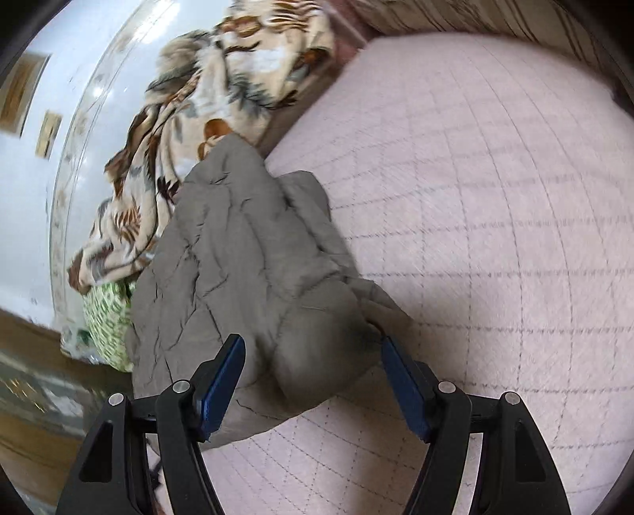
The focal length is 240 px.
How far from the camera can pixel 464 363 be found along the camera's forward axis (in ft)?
0.396

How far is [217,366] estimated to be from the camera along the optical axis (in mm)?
84

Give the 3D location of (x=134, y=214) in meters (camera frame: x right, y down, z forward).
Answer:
(-0.451, -0.148, 0.483)

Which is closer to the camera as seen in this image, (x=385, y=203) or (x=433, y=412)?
(x=433, y=412)

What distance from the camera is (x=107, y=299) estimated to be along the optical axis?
494mm

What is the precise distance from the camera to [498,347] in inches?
4.24

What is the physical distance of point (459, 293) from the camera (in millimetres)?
137

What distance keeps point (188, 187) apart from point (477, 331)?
0.331 m

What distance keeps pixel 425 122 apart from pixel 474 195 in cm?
10.3

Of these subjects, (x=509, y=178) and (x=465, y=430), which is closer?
(x=465, y=430)

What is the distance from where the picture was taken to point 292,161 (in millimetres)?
344

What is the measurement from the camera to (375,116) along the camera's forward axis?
242mm

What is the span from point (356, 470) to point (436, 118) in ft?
1.049

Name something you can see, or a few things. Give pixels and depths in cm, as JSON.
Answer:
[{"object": "mattress", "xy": [495, 198], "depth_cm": 12.9}]

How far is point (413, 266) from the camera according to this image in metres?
0.167

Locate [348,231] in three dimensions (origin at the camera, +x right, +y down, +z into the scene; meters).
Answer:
(0.032, -0.038, 0.222)

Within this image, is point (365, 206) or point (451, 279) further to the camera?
point (365, 206)

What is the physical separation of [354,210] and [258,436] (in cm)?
26.5
